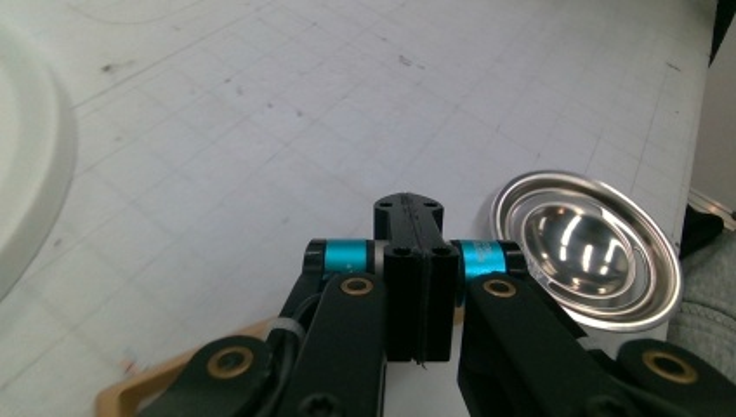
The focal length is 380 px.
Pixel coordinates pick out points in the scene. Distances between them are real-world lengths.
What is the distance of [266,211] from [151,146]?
56mm

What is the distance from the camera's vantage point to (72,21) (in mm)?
184

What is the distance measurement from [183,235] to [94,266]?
29 mm

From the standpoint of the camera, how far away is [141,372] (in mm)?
109

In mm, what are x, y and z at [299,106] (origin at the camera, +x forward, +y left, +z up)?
(180, 33, 49)

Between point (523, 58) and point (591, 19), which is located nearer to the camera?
point (523, 58)

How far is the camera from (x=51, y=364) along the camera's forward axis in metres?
0.109

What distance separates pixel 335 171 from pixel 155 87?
0.092 metres

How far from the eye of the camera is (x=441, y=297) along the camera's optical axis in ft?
0.239

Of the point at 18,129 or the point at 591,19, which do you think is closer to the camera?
the point at 18,129

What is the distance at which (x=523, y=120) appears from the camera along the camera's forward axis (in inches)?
7.97

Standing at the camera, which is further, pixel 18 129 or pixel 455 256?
pixel 18 129

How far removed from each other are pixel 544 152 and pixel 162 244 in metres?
0.178

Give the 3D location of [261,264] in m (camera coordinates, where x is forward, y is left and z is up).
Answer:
(0.136, 0.039, -0.020)

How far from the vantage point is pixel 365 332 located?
57mm

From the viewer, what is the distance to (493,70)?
0.727ft

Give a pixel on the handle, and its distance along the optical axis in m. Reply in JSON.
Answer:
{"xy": [129, 395], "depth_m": 0.105}

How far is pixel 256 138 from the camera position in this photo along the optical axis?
6.52 inches
